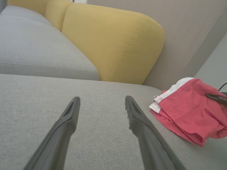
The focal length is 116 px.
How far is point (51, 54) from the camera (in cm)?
53.1
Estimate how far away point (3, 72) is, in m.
0.391
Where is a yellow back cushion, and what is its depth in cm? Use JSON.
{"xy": [113, 40], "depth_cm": 62.2}
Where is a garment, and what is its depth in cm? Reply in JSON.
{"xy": [189, 113], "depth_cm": 29.5}
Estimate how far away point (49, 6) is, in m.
1.865
